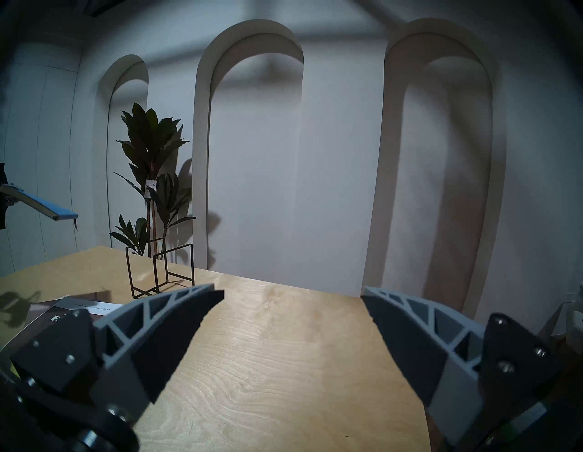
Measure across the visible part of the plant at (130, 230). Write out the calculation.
Physical span ≈ 23.5 cm
Edge pixels: (119, 224), (147, 239)
Apparent span = √((147 - 119)² + (239 - 224)²) = 32 px
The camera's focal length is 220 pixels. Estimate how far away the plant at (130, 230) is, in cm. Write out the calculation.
Depth = focal length · physical span / apparent span = 220 · 23.5 / 32 = 161.6 cm
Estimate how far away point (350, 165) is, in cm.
132.9
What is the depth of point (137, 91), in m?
1.837
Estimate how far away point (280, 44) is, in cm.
147.3
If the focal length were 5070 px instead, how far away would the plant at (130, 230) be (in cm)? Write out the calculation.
Depth = focal length · physical span / apparent span = 5070 · 23.5 / 32 = 3723.3 cm
